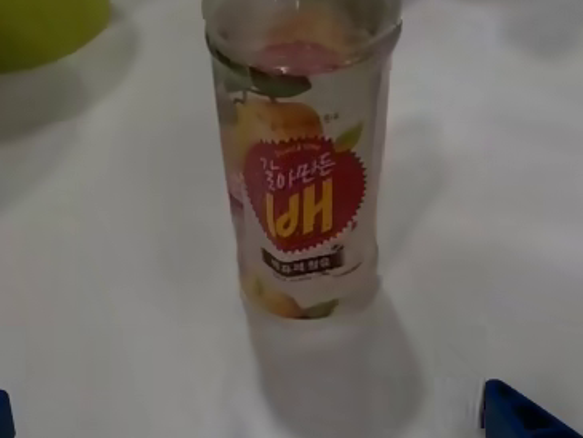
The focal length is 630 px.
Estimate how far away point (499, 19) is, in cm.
48.5
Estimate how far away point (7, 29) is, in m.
0.46
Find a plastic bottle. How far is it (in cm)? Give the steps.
Pixel: (302, 23)
Endpoints: (213, 61), (398, 35)
Apparent size = √((398 − 213)² + (61 − 35)²) = 187 px
True size ≈ 6.2 cm
Distance from the camera = focal length × true size / apparent size = 630 × 6.2 / 187 = 20.9 cm
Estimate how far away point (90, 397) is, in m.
0.28
